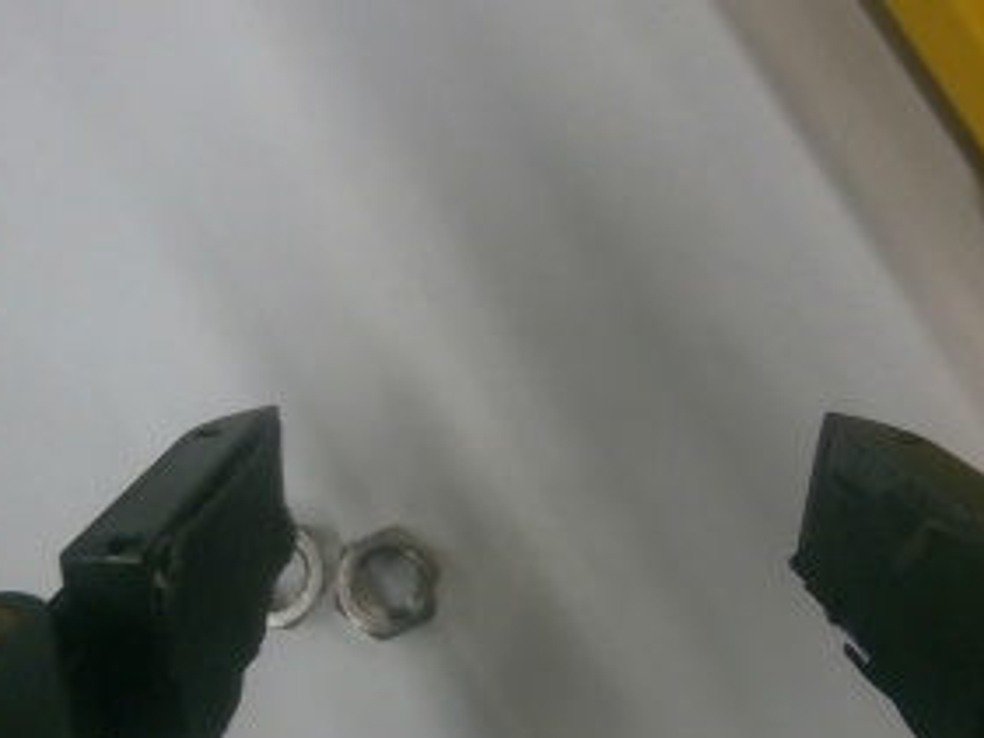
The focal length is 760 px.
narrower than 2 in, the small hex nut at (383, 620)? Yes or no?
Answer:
yes
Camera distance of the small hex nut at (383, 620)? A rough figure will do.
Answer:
6 in
